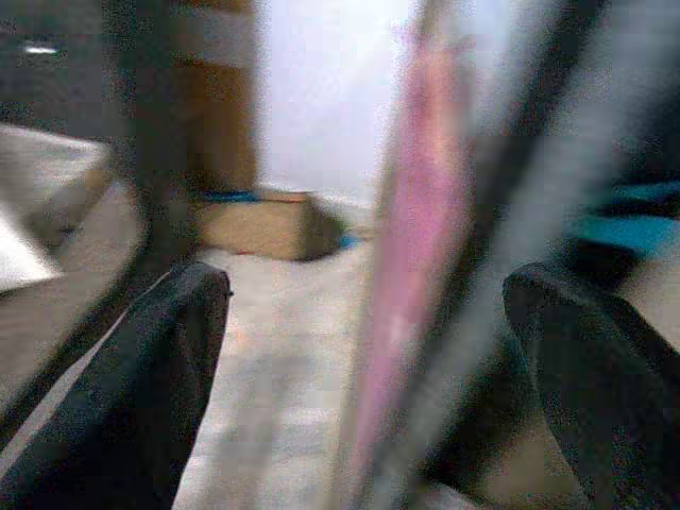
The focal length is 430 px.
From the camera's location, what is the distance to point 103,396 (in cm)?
5.7

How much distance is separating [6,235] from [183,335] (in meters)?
0.584

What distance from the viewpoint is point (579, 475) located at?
7.6cm

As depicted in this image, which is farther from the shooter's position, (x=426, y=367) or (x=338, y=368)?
(x=338, y=368)

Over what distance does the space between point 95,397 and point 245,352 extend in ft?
3.113

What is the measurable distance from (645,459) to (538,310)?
33 millimetres

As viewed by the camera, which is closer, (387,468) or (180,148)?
(387,468)

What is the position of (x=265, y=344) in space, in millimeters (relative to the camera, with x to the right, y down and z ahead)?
(-172, 207, 985)

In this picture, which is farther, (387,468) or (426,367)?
(387,468)

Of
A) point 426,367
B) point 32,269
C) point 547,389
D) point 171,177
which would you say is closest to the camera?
point 547,389

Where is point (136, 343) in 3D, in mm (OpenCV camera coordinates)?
(-30, 13, 64)

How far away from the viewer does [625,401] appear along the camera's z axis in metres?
0.064

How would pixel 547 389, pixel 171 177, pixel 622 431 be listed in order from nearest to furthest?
pixel 622 431
pixel 547 389
pixel 171 177

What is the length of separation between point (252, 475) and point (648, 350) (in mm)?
862

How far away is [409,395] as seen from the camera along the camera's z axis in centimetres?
25.3

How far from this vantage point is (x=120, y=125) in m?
0.790

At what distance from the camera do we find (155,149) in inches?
33.40

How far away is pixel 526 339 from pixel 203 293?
69mm

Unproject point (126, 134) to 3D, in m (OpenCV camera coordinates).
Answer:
(-0.397, -0.224, 0.796)

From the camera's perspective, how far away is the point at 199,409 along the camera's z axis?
0.265 feet

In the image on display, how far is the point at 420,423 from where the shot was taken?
0.795ft

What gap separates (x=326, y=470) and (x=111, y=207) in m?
0.634

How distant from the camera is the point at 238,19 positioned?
0.950 meters
